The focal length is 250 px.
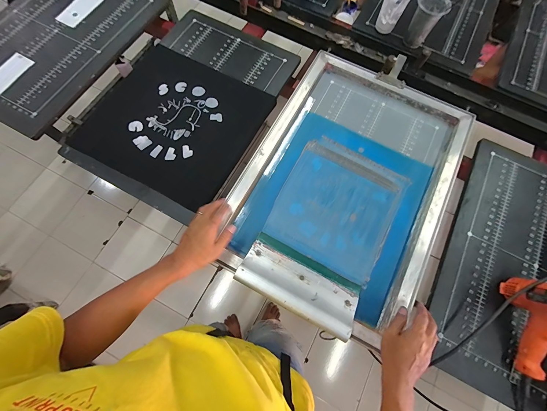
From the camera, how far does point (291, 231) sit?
1.975 feet

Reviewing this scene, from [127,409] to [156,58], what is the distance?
84.6cm

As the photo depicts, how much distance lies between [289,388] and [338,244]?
0.993 ft

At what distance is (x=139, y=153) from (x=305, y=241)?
475 millimetres

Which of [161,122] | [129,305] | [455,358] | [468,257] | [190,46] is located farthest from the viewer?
[190,46]

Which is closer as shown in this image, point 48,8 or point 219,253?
point 219,253

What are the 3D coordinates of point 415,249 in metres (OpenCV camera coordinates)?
(0.320, 0.100, 0.572)

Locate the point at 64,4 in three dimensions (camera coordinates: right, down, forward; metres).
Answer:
(-0.678, -0.653, 0.824)

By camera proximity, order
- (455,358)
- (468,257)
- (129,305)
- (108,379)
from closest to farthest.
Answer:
(108,379)
(129,305)
(455,358)
(468,257)

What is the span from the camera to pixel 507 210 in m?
0.639

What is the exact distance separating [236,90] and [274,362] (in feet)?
2.252

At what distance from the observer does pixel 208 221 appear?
496 mm

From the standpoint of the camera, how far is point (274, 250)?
1.854ft

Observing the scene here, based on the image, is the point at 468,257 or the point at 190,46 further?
the point at 190,46

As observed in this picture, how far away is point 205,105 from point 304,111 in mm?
276

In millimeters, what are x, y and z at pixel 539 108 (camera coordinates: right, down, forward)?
(766, -279, 731)

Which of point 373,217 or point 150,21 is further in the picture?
point 150,21

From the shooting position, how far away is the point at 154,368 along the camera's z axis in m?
0.285

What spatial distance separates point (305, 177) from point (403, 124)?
330 millimetres

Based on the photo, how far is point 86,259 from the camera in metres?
1.454

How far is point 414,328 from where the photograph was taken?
0.446 metres

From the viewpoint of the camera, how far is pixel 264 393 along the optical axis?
0.319 m

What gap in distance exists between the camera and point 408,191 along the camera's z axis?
641mm
